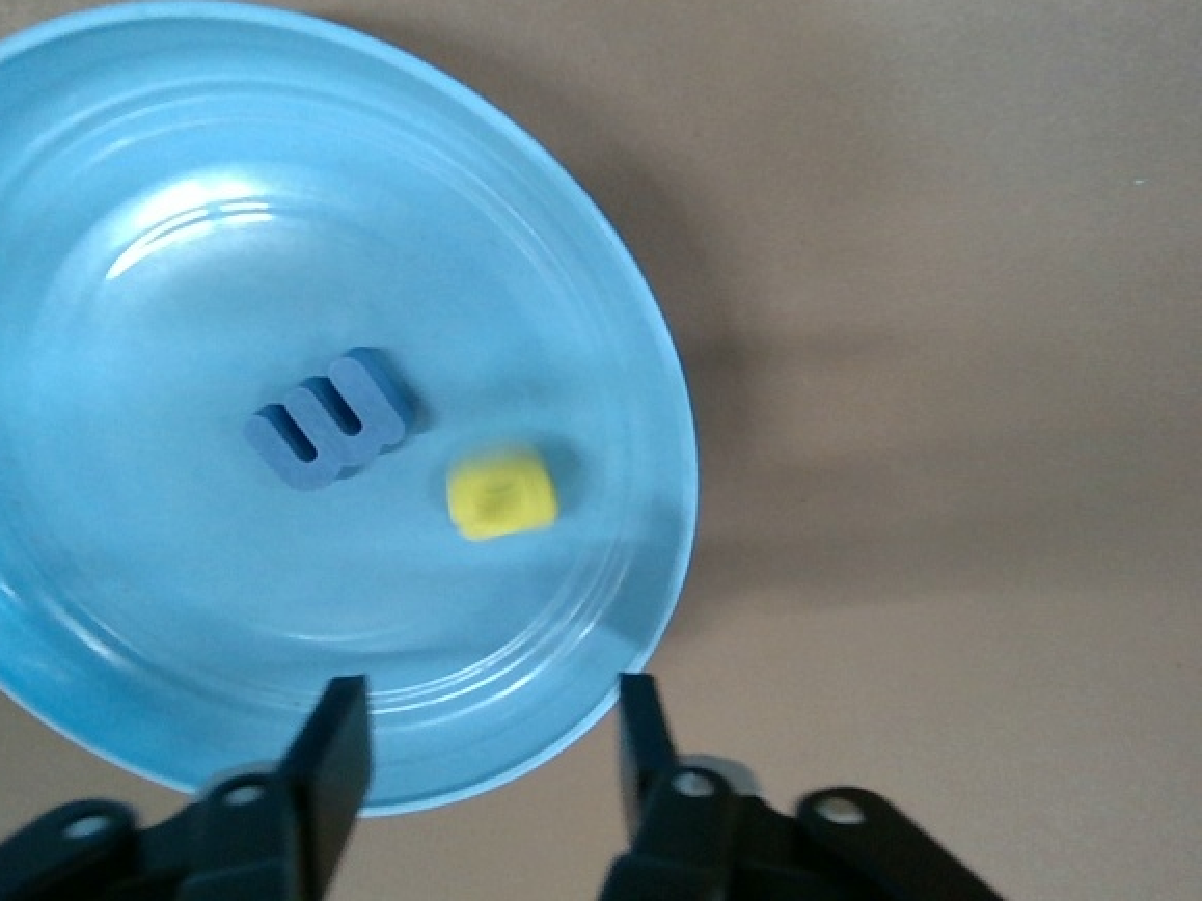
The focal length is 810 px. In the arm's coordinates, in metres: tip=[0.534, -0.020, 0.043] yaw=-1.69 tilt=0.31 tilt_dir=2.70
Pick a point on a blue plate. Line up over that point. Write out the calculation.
Blue plate: at (156, 214)
Spot straight below the gripper: (520, 591)
Error right in the picture: about -0.080 m
Error up in the picture: about 0.094 m
Picture right, in the arm's axes = (cos(yaw), sin(yaw)) = (cos(-1.69), sin(-1.69)) = (-0.119, -0.993)
Picture up, in the arm's axes = (-sin(yaw), cos(yaw)) = (0.993, -0.119)
Move = error right * picture right + error up * picture up = -0.080 * (-0.119, -0.993) + 0.094 * (0.993, -0.119) = (0.103, 0.068) m
Goal = tip + move = (0.534, -0.020) + (0.103, 0.068) = (0.637, 0.048) m
Distance to move = sqrt(0.103^2 + 0.068^2) = 0.123 m
Already lined up (within 0.02 m)? 0.123 >= 0.02, so no
